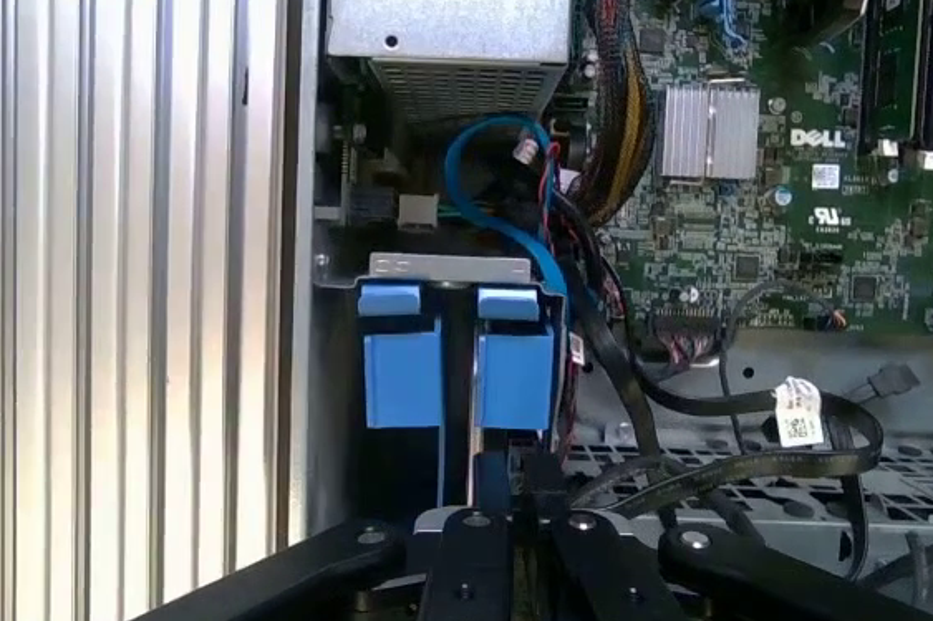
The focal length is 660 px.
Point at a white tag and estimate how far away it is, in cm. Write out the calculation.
Position in the image: (797, 409)
Endpoints: (775, 413), (818, 411)
Span in pixels = √((818 − 775)² + (413 − 411)²) = 43 px
Real span ≈ 1.3 cm
Distance = focal length × real span ÷ span in pixels = 660 × 1.3 ÷ 43 = 20.0 cm
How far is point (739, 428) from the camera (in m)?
0.320
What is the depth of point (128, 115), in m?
0.332
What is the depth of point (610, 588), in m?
0.092
